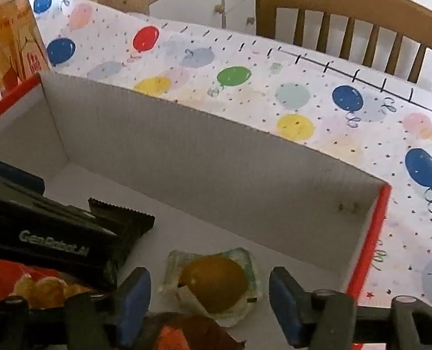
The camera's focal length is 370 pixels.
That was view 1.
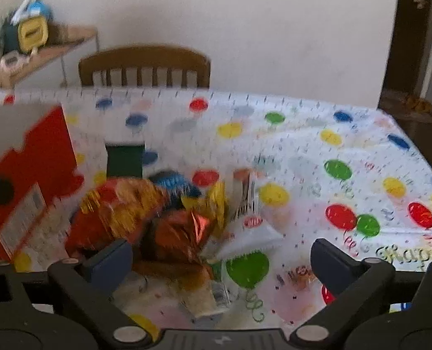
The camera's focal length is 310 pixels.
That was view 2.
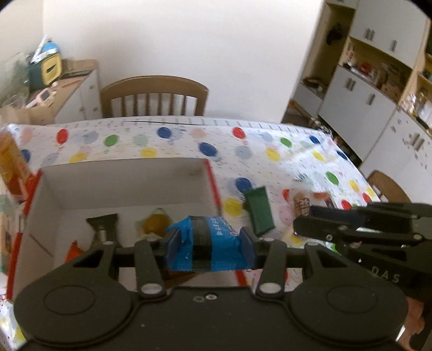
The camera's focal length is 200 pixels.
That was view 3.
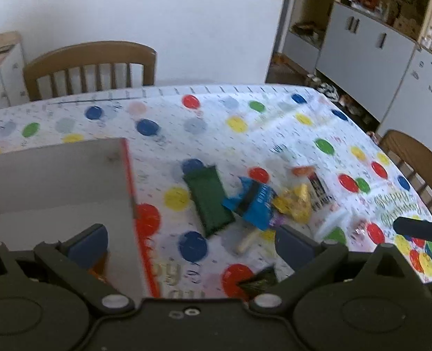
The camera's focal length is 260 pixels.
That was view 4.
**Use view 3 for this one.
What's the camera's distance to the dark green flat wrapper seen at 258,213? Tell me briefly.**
34.2 cm, roughly.

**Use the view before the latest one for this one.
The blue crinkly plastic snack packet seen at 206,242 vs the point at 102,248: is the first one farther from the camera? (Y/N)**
Y.

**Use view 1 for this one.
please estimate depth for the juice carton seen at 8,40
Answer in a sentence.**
The depth is 32.5 cm.

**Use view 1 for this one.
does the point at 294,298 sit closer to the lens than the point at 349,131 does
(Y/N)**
Y.

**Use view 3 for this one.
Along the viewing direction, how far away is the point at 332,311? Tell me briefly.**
Close to 4.2 cm.

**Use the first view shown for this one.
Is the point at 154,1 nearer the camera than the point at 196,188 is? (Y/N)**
N.

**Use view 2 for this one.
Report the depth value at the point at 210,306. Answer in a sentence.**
It's about 24.3 cm away.

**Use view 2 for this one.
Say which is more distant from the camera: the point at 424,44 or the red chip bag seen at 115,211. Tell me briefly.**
Looks like the point at 424,44.

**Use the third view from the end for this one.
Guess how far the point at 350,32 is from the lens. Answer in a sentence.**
The camera is 107.7 cm from the point at 350,32.

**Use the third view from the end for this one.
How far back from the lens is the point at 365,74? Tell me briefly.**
Somewhere near 117.1 cm.

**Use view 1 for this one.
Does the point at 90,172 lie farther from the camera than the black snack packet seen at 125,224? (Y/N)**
Y.

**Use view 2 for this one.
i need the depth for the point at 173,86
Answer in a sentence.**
I'd estimate 97.9 cm.

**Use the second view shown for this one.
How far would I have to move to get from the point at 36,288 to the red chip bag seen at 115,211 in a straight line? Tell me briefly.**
About 18.9 cm, straight-line.

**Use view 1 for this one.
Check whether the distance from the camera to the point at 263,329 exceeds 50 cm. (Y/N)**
N.

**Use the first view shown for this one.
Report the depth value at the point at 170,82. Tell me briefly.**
About 43.2 cm from the camera.

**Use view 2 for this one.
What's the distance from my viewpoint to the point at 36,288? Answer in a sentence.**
The camera is 7.7 cm from the point at 36,288.

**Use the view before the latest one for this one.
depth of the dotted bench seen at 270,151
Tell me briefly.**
Roughly 52.6 cm from the viewpoint.

